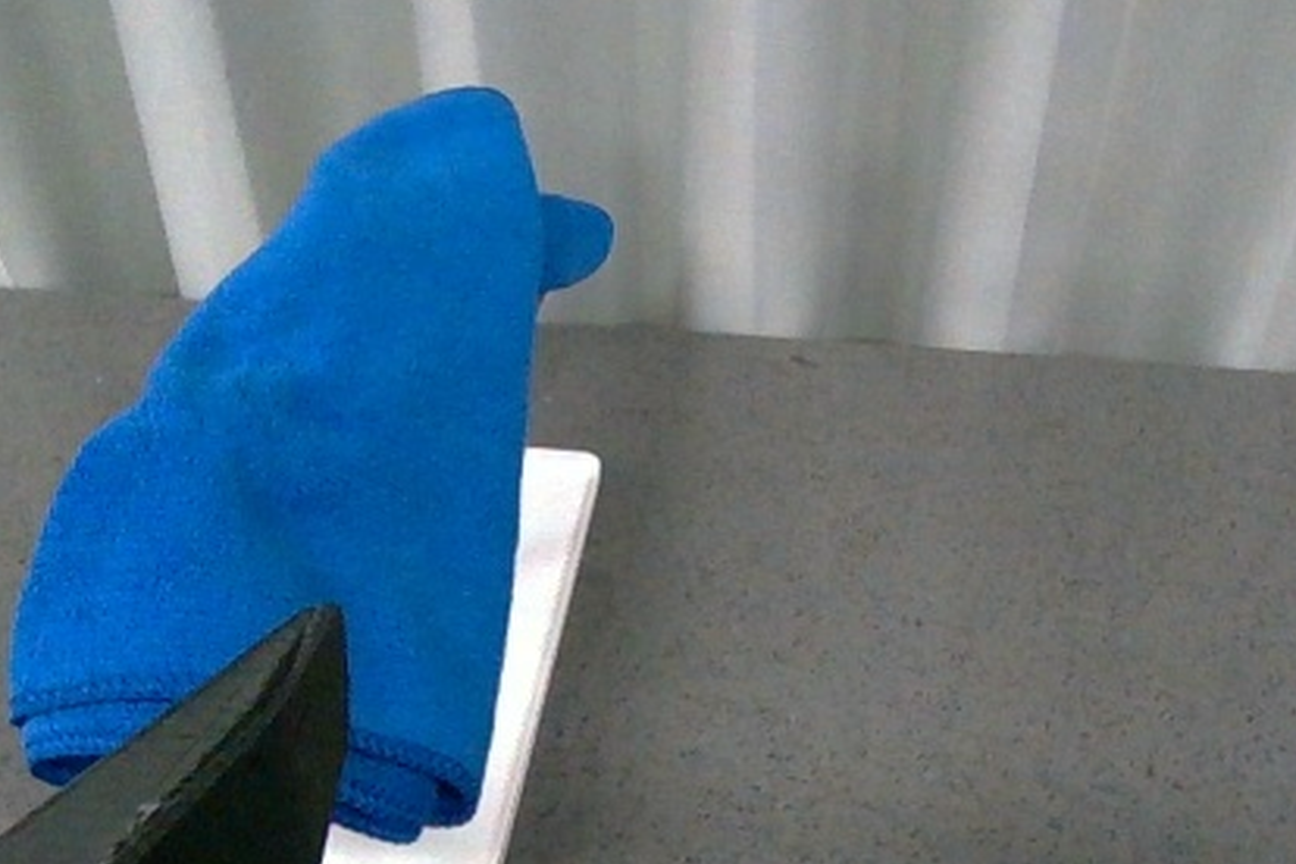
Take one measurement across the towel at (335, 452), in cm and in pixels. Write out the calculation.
True span ≈ 11.0 cm
Edge pixels: (129, 404), (519, 496)
Apparent span = √((519 - 129)² + (496 - 404)²) = 401 px
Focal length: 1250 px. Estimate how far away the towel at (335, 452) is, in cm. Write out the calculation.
Depth = focal length · true span / apparent span = 1250 · 11.0 / 401 = 34.3 cm
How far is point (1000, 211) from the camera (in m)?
0.654
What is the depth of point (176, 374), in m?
0.340
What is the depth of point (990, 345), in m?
0.702
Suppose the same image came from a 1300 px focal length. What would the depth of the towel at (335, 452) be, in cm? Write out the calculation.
Depth = focal length · true span / apparent span = 1300 · 11.0 / 401 = 35.7 cm
